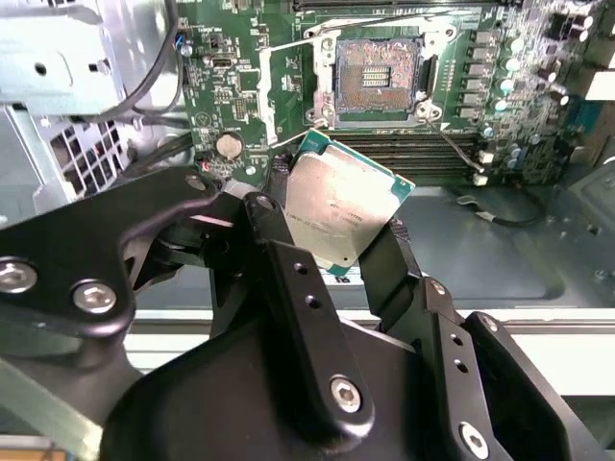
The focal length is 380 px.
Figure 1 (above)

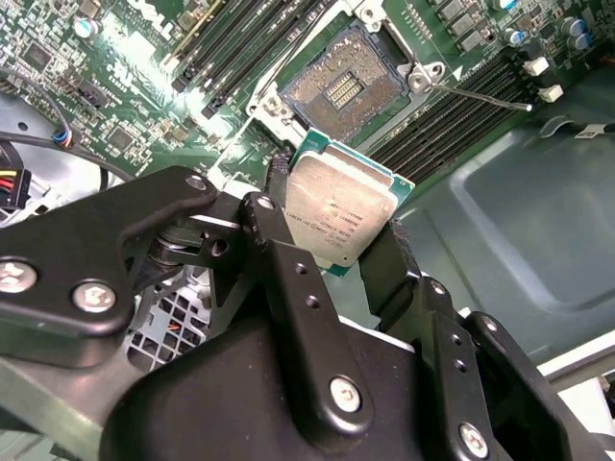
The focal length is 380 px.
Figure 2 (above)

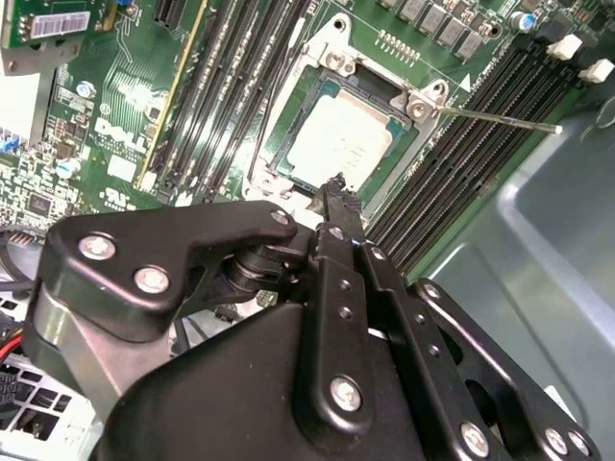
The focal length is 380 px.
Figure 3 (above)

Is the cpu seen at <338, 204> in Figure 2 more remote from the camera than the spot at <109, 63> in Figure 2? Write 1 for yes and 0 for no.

0

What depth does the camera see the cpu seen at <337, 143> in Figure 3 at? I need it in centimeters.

18.8

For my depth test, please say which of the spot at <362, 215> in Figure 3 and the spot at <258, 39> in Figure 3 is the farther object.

spot at <362, 215> in Figure 3

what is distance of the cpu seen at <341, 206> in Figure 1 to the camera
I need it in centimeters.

14.5

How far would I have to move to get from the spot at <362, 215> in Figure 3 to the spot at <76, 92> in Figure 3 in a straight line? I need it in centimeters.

15.9

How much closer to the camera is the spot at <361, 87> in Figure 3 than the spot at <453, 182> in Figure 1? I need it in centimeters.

14.2

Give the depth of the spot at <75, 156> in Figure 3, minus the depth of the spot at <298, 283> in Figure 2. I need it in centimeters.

11.8

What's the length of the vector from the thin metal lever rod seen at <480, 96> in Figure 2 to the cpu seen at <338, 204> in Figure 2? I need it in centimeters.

13.8

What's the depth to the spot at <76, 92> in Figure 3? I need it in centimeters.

18.3

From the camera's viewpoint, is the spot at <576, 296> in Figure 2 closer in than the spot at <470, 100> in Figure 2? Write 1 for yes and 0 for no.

1

